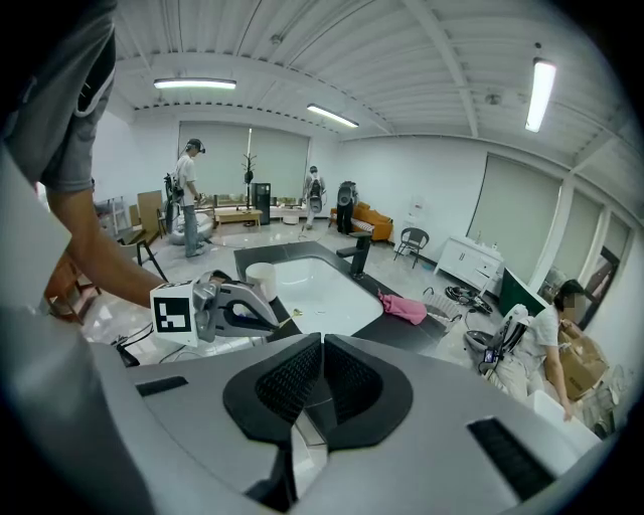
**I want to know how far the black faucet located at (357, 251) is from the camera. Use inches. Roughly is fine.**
Approx. 22 in

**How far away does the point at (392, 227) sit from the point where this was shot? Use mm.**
Approx. 3463 mm

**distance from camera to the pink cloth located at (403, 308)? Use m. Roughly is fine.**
Approx. 0.44 m

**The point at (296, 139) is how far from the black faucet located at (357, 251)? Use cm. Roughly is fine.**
Approx. 448 cm

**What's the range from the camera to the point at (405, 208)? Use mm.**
Approx. 3128 mm

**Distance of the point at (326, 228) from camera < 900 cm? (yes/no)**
Yes

